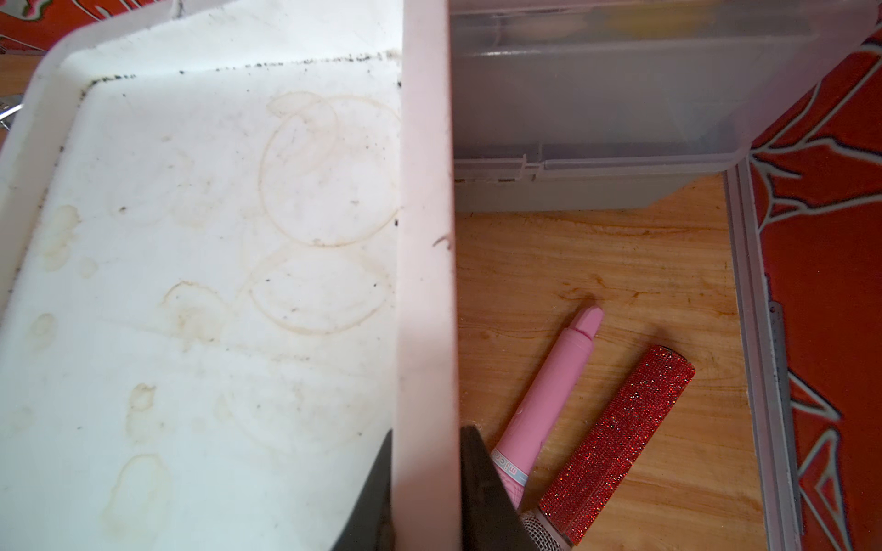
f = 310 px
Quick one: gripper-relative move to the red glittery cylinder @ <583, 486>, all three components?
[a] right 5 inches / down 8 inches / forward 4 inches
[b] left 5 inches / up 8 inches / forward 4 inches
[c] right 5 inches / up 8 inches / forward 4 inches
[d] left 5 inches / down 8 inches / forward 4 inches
[a] right 5 inches / down 8 inches / forward 4 inches
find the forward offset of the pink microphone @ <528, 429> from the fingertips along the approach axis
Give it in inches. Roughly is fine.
5 inches
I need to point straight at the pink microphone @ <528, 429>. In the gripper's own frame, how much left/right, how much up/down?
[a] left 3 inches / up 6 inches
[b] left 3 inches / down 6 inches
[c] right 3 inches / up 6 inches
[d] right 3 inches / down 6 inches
[d] right 3 inches / down 6 inches
